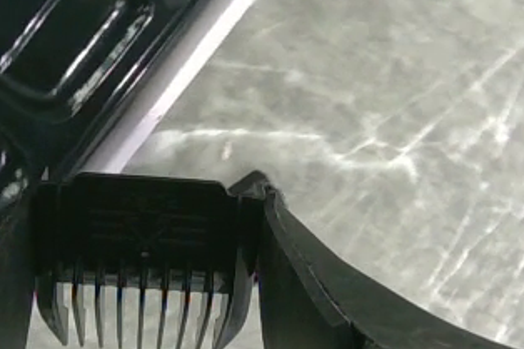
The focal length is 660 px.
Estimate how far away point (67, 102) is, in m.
0.19
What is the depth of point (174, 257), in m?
0.14
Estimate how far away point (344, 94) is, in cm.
30.6
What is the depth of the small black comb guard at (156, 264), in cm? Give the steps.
Actual size ≈ 4.6 cm
Endpoints: (37, 264), (254, 264)
Size in the image = 254 − 37 = 217 px
Distance = focal length × actual size / size in the image = 660 × 4.6 / 217 = 14.0 cm
